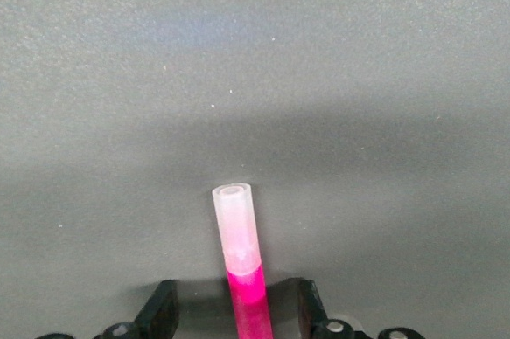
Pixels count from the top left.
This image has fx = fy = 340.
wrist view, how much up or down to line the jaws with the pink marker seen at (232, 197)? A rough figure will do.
59 mm up
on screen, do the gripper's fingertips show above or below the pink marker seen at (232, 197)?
below
